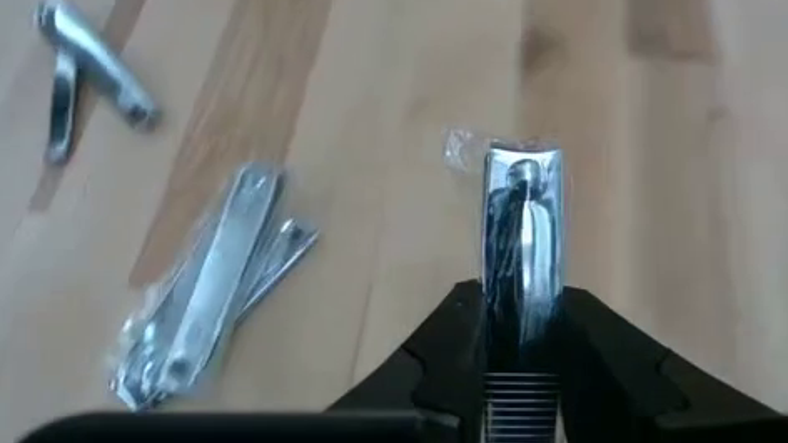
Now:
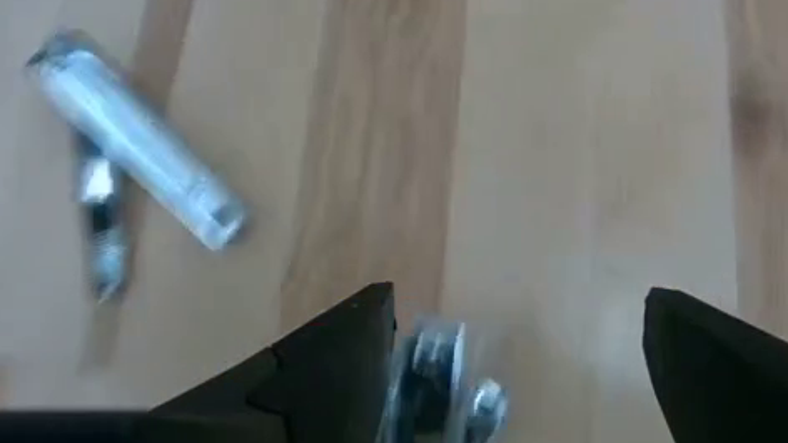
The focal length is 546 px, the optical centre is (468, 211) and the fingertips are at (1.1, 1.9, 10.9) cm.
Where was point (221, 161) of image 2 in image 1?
[150, 81]
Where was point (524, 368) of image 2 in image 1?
[340, 210]
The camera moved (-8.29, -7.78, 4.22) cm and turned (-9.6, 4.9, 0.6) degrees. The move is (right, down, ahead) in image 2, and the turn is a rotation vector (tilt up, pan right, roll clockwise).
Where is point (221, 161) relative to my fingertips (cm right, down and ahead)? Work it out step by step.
Match in image 1: (150, 81)
Lens distortion: small
With the camera's turn undone = (150, 81) rotated by (9.6, -4.9, -0.6) degrees = (60, -28)
Disparity in y = -28 - 161 = -189 px
Pixels from centre = -28 - 211 = -239 px
Depth = (focal length * move down - pixels from centre * move ahead) / disparity = (546 * (-7.78) - (-239) * 4.22) / (-189) = (-4247.88 - (-1008.58)) / (-189) = -3239.3 / (-189) = 17.1 cm
Right of the camera = (x - centre x) * depth / focal length = (221 - 468) * 17.1 / 546 = -7.7 cm
Down from the camera = (y - centre y) * depth / focal length = (161 - 211) * 17.1 / 546 = -1.6 cm
Offset = (right, down, depth) - fingertips = (-7.7, -1.6, 17.1) - (1.1, 1.9, 10.9) = (-8.8, -3.5, 6.2) cm
Between the fingers? no
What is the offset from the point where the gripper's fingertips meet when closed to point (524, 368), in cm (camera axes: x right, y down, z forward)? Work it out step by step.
Match in image 1: (340, 210)
Lens distortion: small
With the camera's turn undone = (340, 210) rotated by (9.6, -4.9, -0.6) degrees = (287, 118)
Disparity in y = 118 - 368 = -250 px
Pixels from centre = 118 - 211 = -93 px
Depth = (focal length * move down - pixels from centre * move ahead) / disparity = (546 * (-7.78) - (-93) * 4.22) / (-250) = (-4247.88 - (-392.46)) / (-250) = -3855.42 / (-250) = 15.4 cm
Right of the camera = (x - centre x) * depth / focal length = (524 - 468) * 15.4 / 546 = 1.6 cm
Down from the camera = (y - centre y) * depth / focal length = (368 - 211) * 15.4 / 546 = 4.4 cm
Offset = (right, down, depth) - fingertips = (1.6, 4.4, 15.4) - (1.1, 1.9, 10.9) = (0.5, 2.5, 4.5) cm
Between the fingers? no
